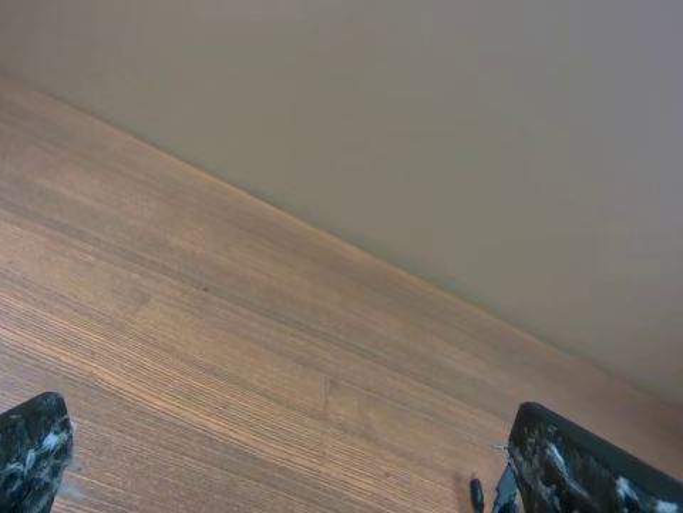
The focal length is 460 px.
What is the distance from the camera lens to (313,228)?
0.622 m

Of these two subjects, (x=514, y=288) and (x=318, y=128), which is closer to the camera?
(x=318, y=128)

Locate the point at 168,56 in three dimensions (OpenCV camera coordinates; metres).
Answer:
(-0.211, -0.244, 0.542)

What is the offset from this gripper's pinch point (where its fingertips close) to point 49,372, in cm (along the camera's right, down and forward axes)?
(-16.5, 3.6, 16.5)

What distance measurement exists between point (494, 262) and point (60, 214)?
1.768ft

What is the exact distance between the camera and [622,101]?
0.566 metres

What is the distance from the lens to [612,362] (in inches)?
29.13

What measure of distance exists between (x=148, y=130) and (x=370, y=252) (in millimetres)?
341

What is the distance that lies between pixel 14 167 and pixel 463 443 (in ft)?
1.566

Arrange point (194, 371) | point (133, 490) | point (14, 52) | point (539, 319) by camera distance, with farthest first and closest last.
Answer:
point (539, 319) > point (14, 52) > point (194, 371) > point (133, 490)

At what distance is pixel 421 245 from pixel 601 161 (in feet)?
0.784

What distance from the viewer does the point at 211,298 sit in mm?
394

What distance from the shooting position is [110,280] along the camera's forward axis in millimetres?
348

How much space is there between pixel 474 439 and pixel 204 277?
0.285m

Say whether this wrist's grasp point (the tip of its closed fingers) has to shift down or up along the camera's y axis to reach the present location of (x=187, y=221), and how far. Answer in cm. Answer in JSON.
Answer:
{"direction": "up", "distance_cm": 7.1}

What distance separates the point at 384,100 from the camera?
0.566 meters

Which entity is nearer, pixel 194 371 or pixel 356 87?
pixel 194 371

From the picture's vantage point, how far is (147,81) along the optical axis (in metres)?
0.555

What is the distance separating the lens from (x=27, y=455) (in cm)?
7.5

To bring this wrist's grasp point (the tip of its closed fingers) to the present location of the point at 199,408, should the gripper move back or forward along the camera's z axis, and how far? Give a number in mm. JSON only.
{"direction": "forward", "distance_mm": 202}

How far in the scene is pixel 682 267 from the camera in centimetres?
66.3

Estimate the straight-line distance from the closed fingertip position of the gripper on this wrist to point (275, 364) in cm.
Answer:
28.3

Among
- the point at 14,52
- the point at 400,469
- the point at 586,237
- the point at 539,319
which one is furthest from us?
the point at 539,319

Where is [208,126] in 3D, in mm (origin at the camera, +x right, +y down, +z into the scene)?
(-172, -167, 580)

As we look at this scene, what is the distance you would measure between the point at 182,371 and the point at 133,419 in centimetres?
5.4

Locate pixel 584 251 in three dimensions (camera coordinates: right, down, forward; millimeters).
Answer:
(326, -7, 655)
